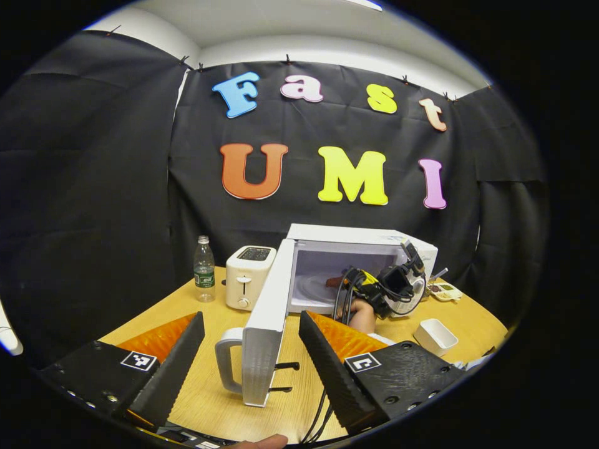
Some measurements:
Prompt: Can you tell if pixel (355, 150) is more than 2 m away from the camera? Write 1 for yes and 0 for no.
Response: 0

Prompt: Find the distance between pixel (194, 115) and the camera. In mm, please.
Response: 736 mm

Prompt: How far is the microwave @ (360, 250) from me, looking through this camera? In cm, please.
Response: 42.8 cm

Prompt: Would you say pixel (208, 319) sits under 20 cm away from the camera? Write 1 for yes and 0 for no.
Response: 0

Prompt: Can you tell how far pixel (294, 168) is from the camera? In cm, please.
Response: 86.1 cm

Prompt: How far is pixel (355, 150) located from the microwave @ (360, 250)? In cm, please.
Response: 66.1 cm

